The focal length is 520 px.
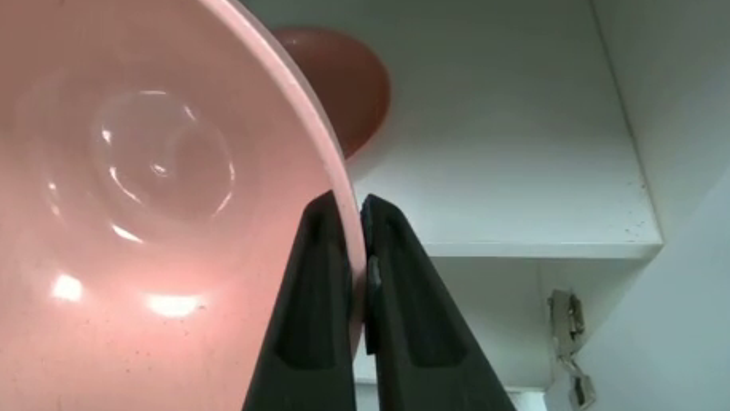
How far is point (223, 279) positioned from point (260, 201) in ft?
0.10

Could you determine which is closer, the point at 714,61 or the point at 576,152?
the point at 714,61

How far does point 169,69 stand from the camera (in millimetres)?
137

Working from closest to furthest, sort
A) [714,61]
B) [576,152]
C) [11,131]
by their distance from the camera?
[11,131], [714,61], [576,152]

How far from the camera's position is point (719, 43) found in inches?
10.20

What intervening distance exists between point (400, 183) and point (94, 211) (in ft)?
0.72

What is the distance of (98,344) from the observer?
158mm

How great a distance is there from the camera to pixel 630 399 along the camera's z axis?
1.200 feet

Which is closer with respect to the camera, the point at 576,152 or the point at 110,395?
the point at 110,395

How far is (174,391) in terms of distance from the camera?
0.15 m

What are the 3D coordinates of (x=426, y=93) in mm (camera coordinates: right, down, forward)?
(42, -82, 390)

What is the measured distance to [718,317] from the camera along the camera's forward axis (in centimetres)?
27.0

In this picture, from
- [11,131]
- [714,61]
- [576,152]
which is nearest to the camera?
[11,131]

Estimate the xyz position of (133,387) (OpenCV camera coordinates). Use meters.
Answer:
(-0.073, 0.057, 0.153)

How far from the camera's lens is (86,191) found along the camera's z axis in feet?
0.53

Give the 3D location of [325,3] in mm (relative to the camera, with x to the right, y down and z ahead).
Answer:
(-37, -177, 461)

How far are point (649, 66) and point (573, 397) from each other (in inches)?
11.11

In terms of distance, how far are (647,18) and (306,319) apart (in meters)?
0.33

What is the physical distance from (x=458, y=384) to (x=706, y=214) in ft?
0.81

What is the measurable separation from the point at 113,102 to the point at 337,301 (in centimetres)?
10.3

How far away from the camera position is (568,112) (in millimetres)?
368

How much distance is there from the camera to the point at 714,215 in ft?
0.86

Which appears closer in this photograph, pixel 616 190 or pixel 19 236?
pixel 19 236
